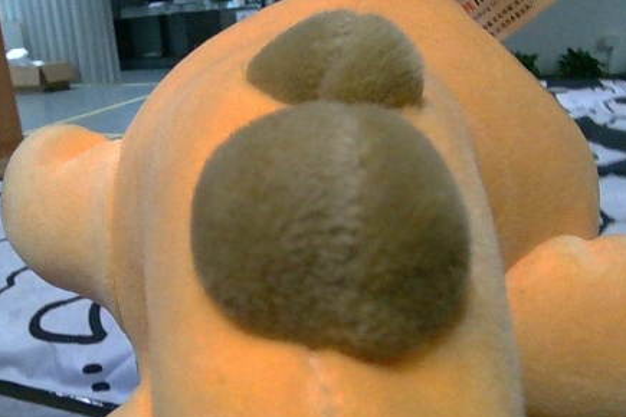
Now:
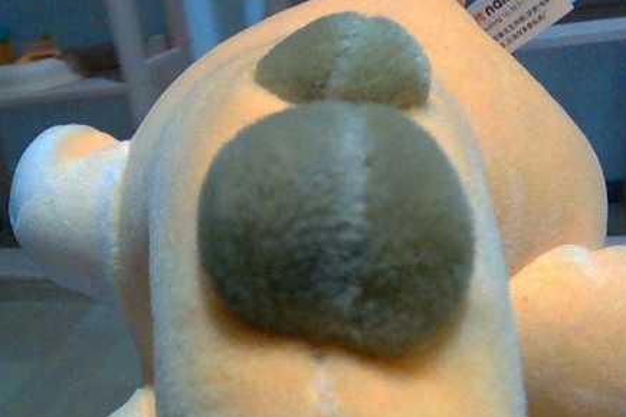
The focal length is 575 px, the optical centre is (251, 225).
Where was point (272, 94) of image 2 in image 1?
moved
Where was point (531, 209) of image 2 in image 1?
moved
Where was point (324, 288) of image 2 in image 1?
moved
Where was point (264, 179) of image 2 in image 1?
moved
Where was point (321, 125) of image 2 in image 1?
moved
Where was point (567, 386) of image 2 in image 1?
moved
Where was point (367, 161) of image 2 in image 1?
moved
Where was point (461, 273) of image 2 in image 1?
on the gripper
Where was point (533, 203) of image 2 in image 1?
moved
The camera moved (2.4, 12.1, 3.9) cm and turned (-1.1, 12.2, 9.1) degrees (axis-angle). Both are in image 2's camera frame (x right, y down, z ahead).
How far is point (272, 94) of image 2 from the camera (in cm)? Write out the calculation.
Same point in image 1: it moved, so can't triangulate
Depth by eye ≈ 6.7 cm
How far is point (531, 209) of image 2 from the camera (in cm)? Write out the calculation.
Same point in image 1: it moved, so can't triangulate
Depth by eye ≈ 11.2 cm
